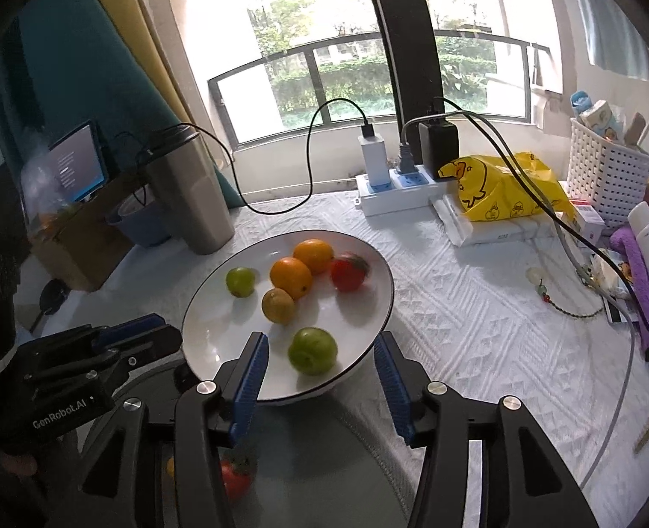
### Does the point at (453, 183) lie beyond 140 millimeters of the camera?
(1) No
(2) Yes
2

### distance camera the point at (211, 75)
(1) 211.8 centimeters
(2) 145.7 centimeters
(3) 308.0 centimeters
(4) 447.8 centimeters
2

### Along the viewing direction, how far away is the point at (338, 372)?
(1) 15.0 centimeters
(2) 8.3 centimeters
1

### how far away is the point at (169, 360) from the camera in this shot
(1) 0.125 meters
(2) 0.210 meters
2

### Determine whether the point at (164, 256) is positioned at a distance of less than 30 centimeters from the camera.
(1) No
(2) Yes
1

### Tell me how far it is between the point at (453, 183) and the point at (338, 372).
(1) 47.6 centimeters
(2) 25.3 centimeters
2

